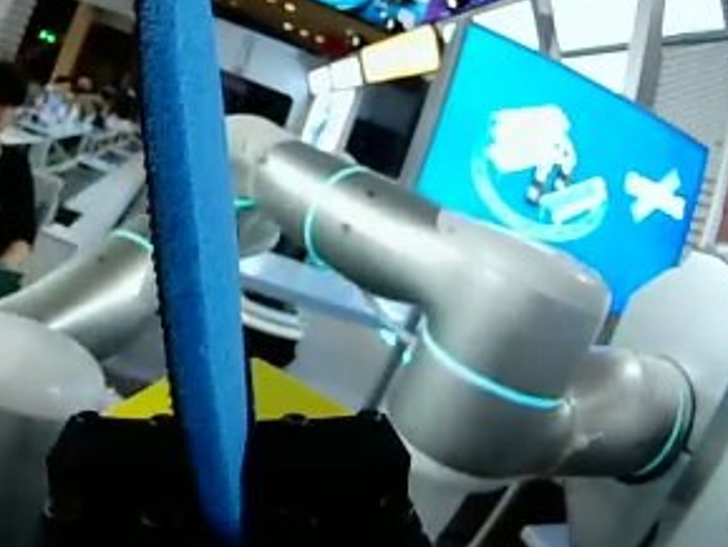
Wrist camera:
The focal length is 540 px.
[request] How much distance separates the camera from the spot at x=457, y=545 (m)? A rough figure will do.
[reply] Roughly 2.05m.
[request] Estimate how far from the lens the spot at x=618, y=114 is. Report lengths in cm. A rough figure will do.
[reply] Roughly 155cm.
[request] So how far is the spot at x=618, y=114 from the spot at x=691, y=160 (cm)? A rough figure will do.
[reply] Roughly 39cm.
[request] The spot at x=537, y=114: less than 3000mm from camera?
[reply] Yes.
